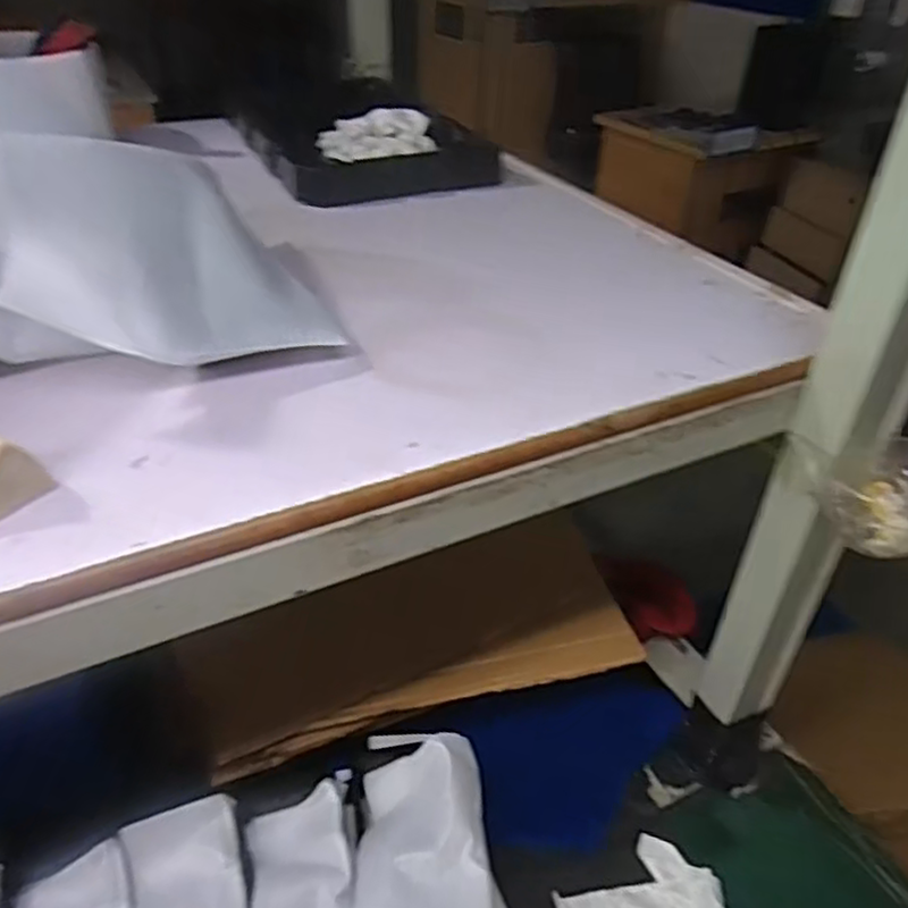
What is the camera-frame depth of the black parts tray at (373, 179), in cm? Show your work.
Edges: (231, 118), (501, 179)
True size parallel to the image plane: about 31.4 cm
Size in pixels = sqrt((501 - 231)^2 + (179 - 118)^2) = 277 px
Focal length: about 760 px
Depth = focal length * true size / size in pixels = 760 * 31.4 / 277 = 86.2 cm
